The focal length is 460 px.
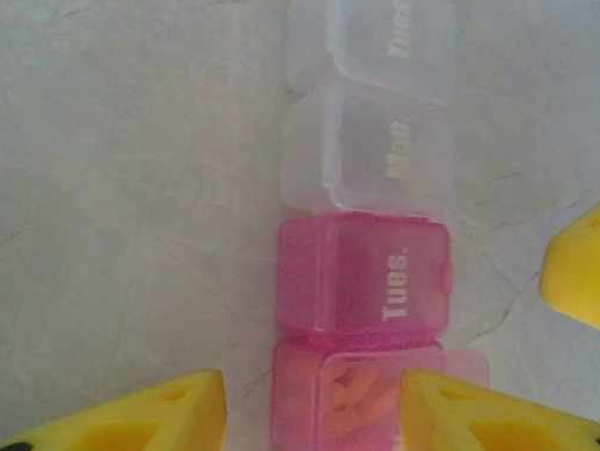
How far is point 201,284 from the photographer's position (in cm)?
10.3

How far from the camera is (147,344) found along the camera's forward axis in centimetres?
9.6

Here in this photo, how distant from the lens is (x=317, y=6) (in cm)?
10.4

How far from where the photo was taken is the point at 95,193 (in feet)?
0.298

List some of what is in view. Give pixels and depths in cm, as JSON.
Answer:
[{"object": "slim pill box", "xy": [366, 289], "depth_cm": 10.0}]

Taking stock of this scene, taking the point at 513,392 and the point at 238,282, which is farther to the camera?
the point at 513,392

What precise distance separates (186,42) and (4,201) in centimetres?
4.9

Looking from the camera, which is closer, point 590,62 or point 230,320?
point 230,320

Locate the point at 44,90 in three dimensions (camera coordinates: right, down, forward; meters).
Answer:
(-0.048, -0.025, 0.086)

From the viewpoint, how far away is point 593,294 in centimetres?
10.0

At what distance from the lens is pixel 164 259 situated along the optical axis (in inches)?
3.86

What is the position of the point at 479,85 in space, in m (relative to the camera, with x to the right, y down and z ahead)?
(0.063, -0.050, 0.161)

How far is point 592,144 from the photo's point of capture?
207 millimetres

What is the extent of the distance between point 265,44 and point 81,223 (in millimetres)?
60

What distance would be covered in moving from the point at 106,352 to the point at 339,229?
53 millimetres

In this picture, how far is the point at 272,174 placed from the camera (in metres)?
0.113

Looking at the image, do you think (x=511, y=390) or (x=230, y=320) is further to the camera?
(x=511, y=390)
